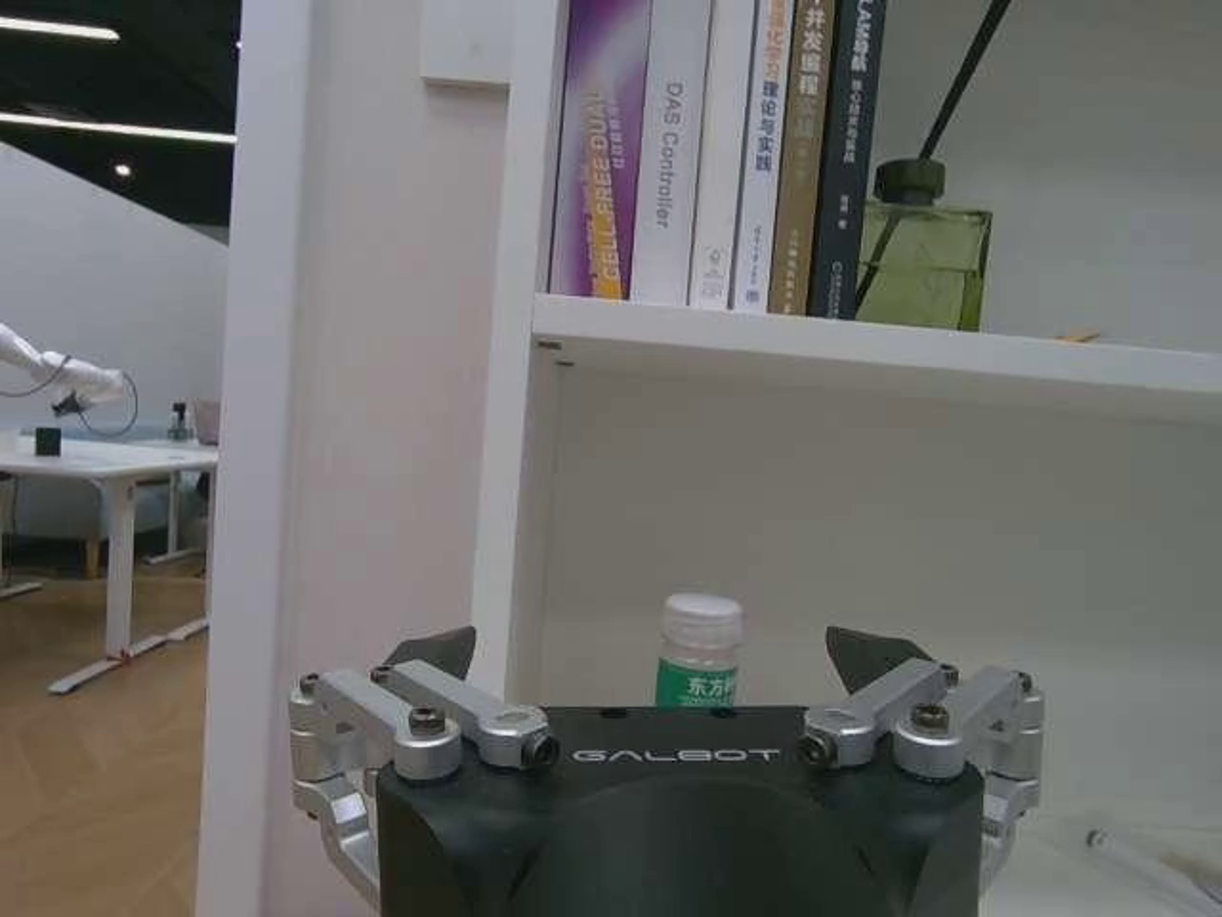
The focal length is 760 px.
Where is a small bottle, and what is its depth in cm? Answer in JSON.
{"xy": [701, 625], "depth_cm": 36.8}
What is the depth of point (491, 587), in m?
0.35
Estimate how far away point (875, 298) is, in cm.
45.7
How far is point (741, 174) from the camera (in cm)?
38.6
